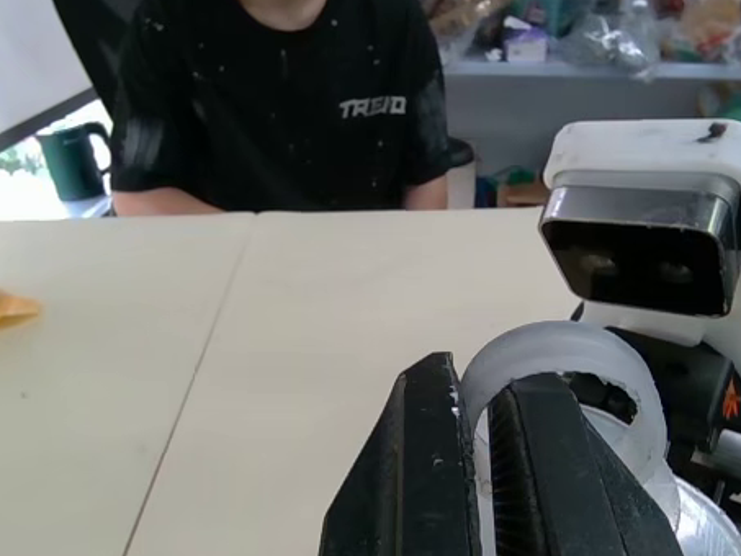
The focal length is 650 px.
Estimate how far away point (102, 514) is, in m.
0.352
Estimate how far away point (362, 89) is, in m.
0.879
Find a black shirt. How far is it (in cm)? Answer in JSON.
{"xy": [275, 67], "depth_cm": 84.6}
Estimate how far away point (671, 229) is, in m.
0.136
